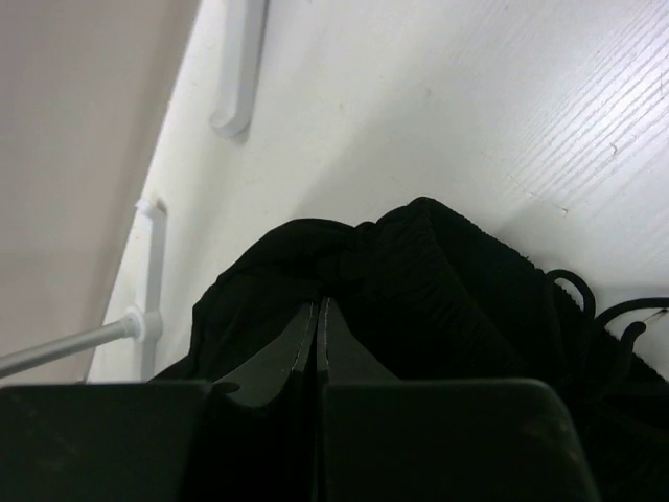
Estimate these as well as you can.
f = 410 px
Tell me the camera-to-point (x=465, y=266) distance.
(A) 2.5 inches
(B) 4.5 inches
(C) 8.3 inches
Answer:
C
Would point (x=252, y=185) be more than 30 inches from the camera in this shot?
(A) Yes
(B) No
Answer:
B
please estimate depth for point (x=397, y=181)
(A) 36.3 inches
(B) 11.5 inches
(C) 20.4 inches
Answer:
B
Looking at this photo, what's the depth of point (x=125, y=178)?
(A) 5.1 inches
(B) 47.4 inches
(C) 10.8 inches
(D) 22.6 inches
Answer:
D
